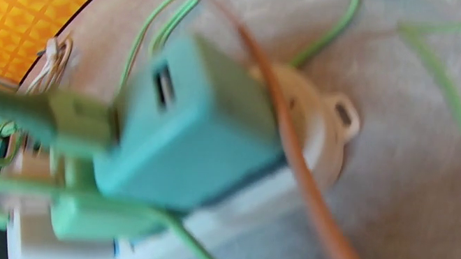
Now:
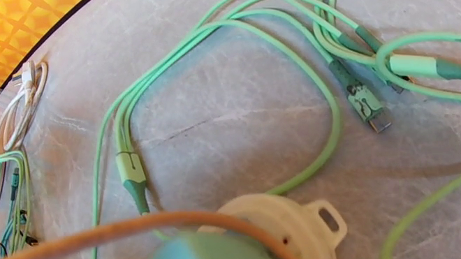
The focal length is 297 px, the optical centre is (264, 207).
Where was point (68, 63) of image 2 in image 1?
[96, 27]
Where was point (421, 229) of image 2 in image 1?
[439, 62]
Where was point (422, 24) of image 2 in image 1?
out of view
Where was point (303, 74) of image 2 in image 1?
out of view
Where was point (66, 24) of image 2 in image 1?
[89, 5]
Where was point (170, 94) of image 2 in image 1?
[200, 13]
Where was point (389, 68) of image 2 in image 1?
out of view
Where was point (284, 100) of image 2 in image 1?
out of view
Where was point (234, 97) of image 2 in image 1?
[257, 1]
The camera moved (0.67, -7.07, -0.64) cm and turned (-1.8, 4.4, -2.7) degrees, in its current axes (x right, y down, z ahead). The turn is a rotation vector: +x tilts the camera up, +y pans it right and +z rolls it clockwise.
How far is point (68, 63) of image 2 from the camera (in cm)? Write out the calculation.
In image 1: (96, 27)
Lens distortion: too large to triangulate
Estimated depth ≈ 23.0 cm
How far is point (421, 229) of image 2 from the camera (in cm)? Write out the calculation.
In image 1: (439, 62)
Lens distortion: too large to triangulate
Estimated depth ≈ 10.7 cm
